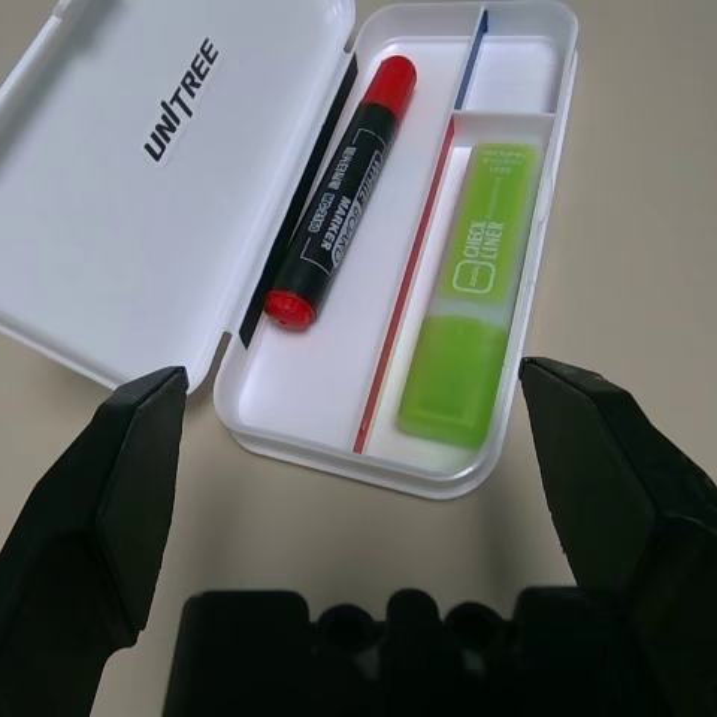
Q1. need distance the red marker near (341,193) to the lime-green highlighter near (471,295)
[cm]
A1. Straight line: 6.0 centimeters.

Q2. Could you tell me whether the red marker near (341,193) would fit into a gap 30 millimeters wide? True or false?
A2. true

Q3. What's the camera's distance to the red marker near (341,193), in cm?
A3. I'd say 20.6 centimeters.

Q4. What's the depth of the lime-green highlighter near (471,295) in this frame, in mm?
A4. Roughly 181 millimeters.

